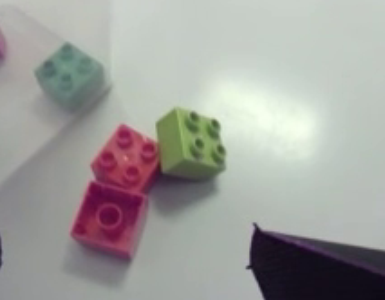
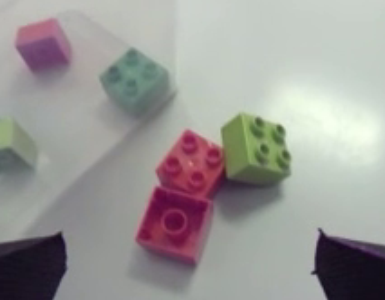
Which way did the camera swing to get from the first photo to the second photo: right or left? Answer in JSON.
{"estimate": "left"}

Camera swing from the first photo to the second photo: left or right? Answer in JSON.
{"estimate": "left"}

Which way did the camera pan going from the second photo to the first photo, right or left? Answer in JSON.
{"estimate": "right"}

